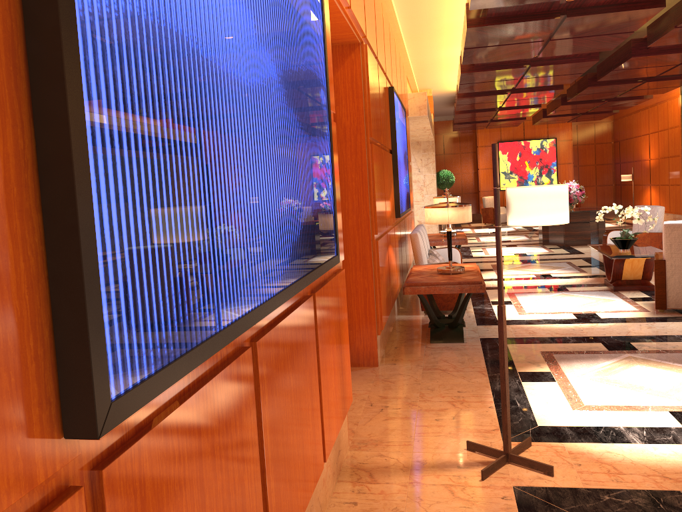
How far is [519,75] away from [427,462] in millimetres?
8579

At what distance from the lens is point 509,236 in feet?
51.5

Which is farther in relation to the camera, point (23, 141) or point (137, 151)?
point (137, 151)

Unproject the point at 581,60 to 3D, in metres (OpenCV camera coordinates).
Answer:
(3.85, -2.75, 9.43)

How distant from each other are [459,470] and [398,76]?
6.18m

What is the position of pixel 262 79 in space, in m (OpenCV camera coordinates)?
(-0.23, -0.45, 1.74)

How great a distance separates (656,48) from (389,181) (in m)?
5.84

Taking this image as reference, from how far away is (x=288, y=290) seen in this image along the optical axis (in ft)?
6.20

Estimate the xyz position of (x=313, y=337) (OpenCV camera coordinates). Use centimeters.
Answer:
(-11, 44, 245)

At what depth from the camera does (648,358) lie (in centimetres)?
468

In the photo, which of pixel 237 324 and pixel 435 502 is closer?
pixel 237 324

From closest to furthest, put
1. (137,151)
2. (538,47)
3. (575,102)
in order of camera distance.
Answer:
(137,151), (538,47), (575,102)

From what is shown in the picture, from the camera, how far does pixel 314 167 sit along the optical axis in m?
2.39

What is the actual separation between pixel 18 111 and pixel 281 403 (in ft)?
4.55

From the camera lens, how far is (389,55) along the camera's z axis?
693cm

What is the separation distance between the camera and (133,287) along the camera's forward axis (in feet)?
3.22

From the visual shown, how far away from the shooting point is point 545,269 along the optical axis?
956 centimetres

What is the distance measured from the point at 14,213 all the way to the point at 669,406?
3991 mm

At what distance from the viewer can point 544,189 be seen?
9.28 ft

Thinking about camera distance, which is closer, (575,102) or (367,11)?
(367,11)

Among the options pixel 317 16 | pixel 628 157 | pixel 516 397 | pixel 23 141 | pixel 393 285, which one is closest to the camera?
pixel 23 141

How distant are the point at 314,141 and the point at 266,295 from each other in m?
0.91

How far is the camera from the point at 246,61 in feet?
5.29
